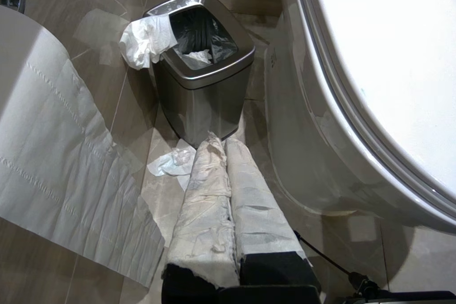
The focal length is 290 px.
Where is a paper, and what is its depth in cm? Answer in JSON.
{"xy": [13, 155], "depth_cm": 14.2}
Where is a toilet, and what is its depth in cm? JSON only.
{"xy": [372, 64], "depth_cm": 34.0}
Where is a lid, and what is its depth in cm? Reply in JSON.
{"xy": [402, 45], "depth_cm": 35.1}
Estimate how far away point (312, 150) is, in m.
0.526
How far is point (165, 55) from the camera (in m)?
0.569
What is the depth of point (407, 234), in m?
0.676
